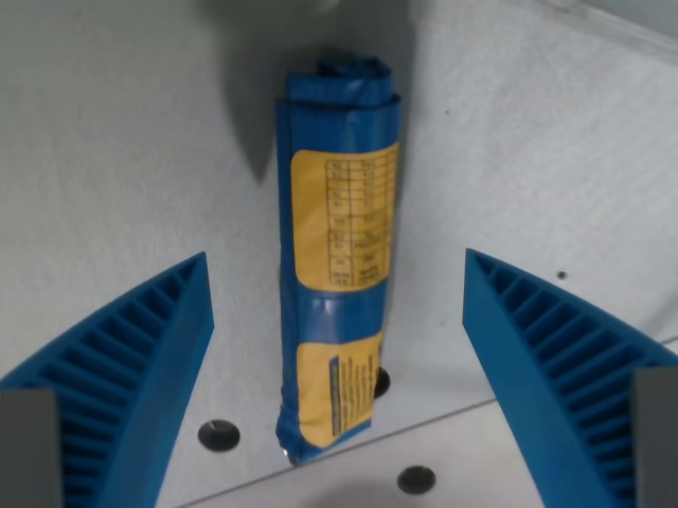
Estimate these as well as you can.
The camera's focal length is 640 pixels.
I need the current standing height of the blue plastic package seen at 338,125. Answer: 0.031 m
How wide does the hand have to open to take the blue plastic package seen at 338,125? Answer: 0.039 m
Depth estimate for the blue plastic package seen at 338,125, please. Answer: 0.191 m
